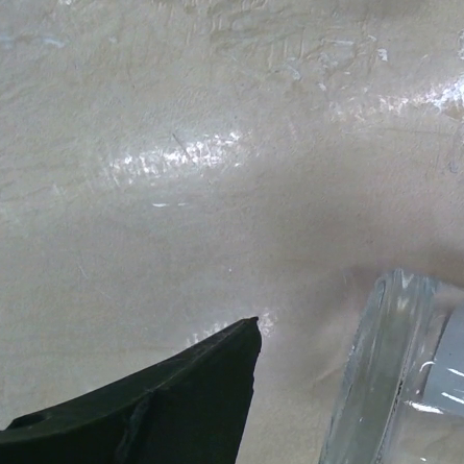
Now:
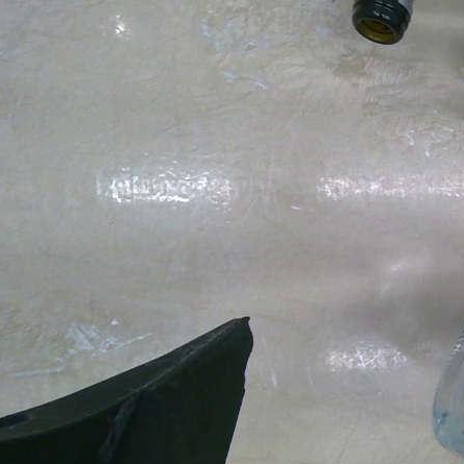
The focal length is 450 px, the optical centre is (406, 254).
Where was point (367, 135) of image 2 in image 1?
[228, 80]
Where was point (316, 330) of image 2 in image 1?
hidden
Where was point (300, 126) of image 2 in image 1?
[131, 91]
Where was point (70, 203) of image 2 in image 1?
out of view
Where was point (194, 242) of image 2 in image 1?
[44, 278]
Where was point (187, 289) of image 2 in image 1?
[57, 336]
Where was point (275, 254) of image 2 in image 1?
[153, 271]
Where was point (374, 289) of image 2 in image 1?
[295, 287]
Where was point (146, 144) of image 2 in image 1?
out of view
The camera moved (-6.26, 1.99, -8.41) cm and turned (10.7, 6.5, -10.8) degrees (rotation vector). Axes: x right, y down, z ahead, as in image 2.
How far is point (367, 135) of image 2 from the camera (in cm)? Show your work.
In image 1: (228, 80)
Lens distortion: small
Without the rotation = (228, 80) rotated by (-10.7, -6.5, 10.8) degrees = (207, 131)
Parallax in x = 207 - 367 = -160 px
Pixels from centre = 207 - 406 = -199 px
Depth = (focal length * move right - pixels from centre * move ahead) / parallax = (450 * (-6.26) - (-199) * (-8.41)) / (-160) = (-2817 - 1673.59) / (-160) = -4490.59 / (-160) = 28.1 cm
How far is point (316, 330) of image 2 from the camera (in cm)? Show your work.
In image 1: hidden, so can't triangulate
Depth: about 28.1 cm
